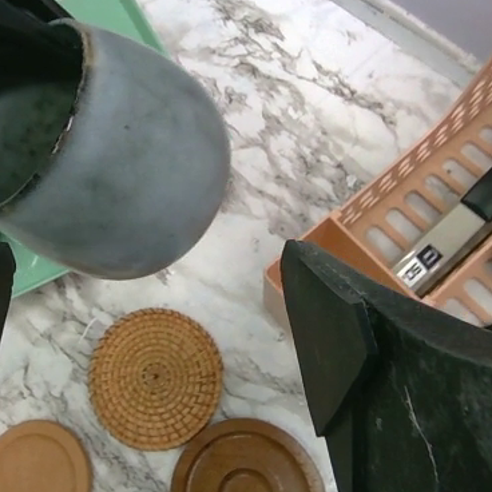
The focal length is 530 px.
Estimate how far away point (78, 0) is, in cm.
59.9
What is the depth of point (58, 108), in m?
0.226
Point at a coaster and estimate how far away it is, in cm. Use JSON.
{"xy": [155, 376], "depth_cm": 41.4}
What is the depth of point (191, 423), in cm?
39.5
